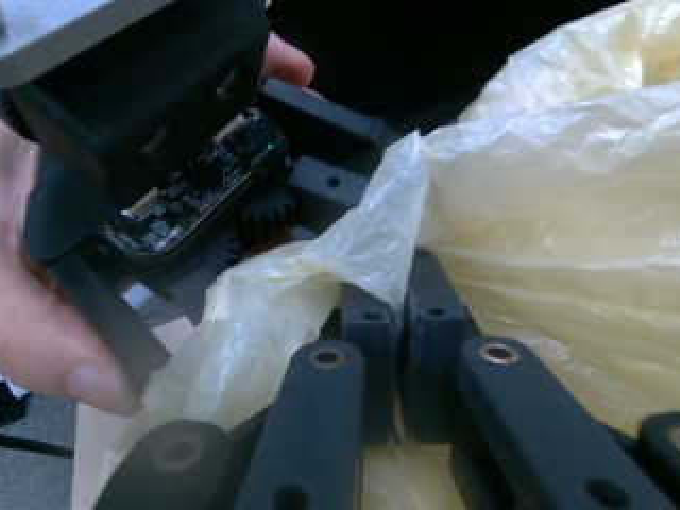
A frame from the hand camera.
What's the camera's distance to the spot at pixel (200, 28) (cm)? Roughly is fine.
11 centimetres
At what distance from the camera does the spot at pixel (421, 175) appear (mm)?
99 millimetres
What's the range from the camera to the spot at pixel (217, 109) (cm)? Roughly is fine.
12 centimetres
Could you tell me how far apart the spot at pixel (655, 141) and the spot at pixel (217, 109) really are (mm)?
107 millimetres
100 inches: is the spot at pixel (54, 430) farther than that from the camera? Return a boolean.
False
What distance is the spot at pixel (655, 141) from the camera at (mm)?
104 millimetres
